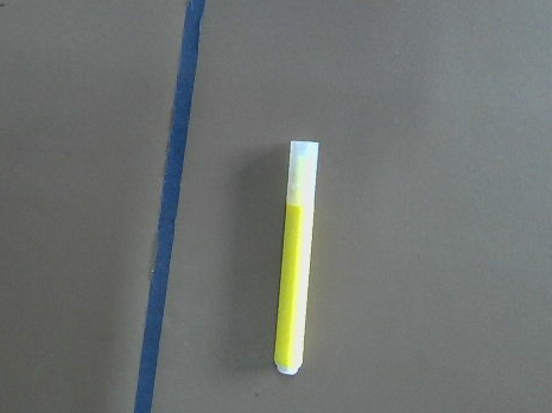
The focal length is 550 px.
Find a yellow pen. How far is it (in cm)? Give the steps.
Location: (304, 152)
Edges: (287, 374), (305, 141)
Size in the image = √((305 - 287)² + (374 - 141)²) = 234 px
Actual size ≈ 13.3 cm
Depth = focal length · actual size / size in the image = 550 · 13.3 / 234 = 31.3 cm
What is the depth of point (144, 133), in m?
0.313
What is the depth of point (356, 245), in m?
0.316
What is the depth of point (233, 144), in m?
0.313
